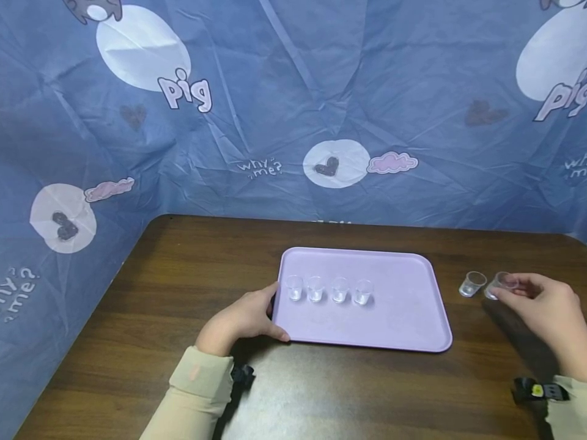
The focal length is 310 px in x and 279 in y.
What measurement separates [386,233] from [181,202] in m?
0.493

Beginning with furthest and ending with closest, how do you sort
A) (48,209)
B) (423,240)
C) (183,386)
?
(423,240)
(48,209)
(183,386)

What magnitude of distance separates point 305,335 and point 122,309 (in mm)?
351

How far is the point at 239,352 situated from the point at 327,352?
147mm

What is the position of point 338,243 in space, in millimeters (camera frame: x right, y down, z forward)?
(103, 61, 706)

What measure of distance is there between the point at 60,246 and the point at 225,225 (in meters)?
0.337

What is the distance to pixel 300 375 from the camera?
483 millimetres

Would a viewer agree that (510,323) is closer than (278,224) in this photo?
Yes

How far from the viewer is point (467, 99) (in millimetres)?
474

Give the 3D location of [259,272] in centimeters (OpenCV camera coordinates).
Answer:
(-7.0, 12.1, 63.9)

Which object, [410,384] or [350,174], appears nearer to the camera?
[410,384]

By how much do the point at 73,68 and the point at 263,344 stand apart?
21.21 inches

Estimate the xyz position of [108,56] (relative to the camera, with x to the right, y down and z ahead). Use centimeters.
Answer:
(-28.7, -28.3, 47.7)

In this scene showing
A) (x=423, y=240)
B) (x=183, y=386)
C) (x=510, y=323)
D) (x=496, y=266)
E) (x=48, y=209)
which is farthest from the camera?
(x=423, y=240)

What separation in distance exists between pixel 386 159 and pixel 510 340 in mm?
407

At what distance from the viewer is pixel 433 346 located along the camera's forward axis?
0.507 meters

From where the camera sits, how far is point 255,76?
45.2 centimetres

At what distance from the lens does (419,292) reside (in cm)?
58.5

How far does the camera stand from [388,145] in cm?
55.0

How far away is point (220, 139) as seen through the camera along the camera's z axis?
56.2 centimetres

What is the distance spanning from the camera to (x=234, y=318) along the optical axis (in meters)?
0.435

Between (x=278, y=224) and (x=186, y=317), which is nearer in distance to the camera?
(x=186, y=317)

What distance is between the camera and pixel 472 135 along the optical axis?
1.696ft
